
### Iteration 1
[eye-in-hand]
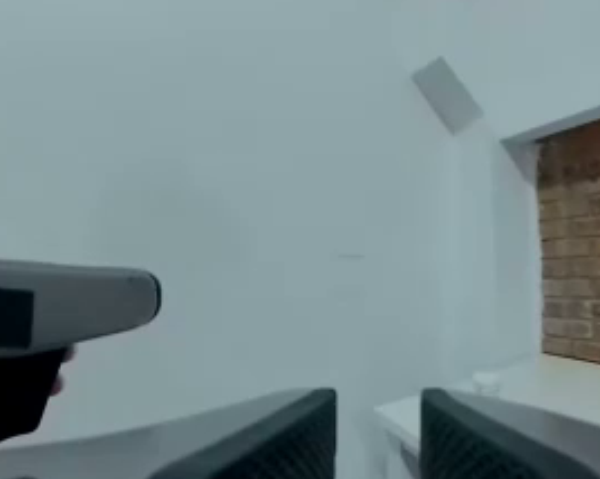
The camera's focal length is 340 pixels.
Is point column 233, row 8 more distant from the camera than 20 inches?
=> Yes.
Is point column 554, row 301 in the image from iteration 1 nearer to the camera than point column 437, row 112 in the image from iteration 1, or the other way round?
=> Point column 554, row 301 in the image from iteration 1 is the nearer one.
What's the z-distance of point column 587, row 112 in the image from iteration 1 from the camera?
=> I'd say 23.9 inches.

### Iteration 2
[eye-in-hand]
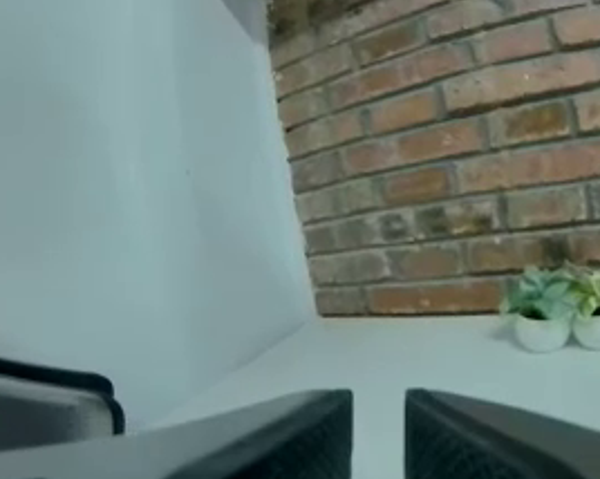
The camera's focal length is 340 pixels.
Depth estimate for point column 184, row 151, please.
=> 19.3 inches from the camera.
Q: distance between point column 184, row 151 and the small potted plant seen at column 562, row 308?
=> Somewhere around 20.6 inches.
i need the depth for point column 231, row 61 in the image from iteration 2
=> That's 22.1 inches.
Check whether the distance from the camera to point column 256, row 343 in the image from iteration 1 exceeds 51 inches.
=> No.
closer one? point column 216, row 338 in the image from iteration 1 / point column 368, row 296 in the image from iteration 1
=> I'd say point column 216, row 338 in the image from iteration 1.
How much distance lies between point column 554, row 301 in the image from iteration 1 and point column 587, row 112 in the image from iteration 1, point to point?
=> Around 21.6 inches, point to point.
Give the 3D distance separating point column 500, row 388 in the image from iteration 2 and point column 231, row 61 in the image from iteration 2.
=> Somewhere around 24.6 inches.
